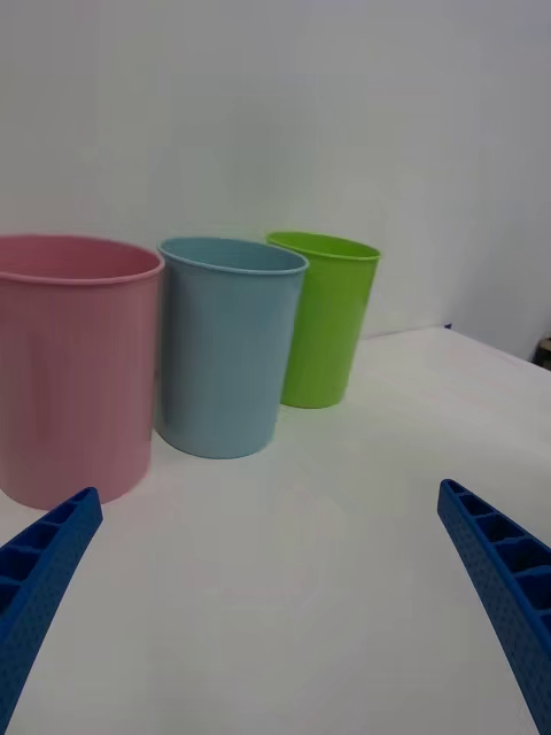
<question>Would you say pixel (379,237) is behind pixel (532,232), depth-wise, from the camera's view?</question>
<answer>No.</answer>
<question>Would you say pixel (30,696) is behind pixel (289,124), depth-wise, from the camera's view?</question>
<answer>No.</answer>
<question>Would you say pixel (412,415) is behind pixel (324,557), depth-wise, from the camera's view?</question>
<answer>Yes.</answer>
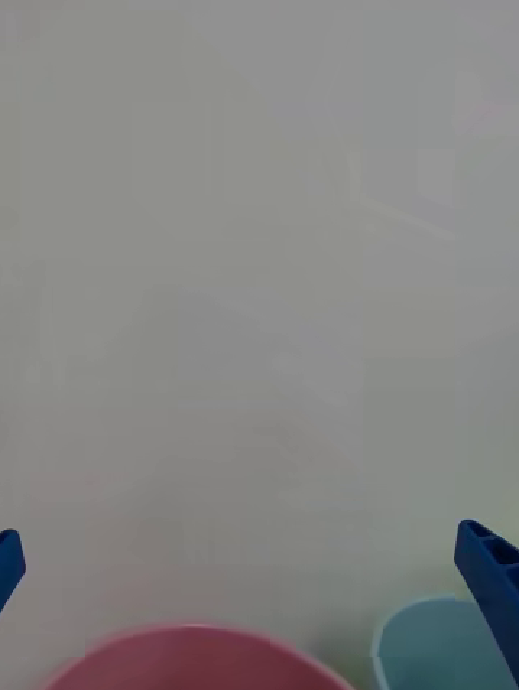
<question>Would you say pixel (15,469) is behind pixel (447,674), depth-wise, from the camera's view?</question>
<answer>No.</answer>
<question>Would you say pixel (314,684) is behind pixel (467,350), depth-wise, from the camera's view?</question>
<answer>No.</answer>
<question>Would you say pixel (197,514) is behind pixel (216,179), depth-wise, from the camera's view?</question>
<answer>Yes.</answer>
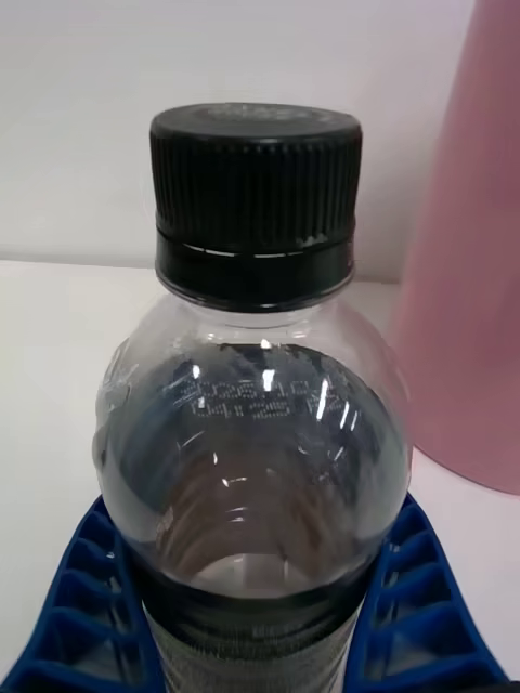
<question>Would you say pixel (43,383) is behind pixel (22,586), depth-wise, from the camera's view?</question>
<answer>Yes.</answer>
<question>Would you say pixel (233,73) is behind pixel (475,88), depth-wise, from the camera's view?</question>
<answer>Yes.</answer>
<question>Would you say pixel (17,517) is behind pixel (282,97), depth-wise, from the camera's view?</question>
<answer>No.</answer>
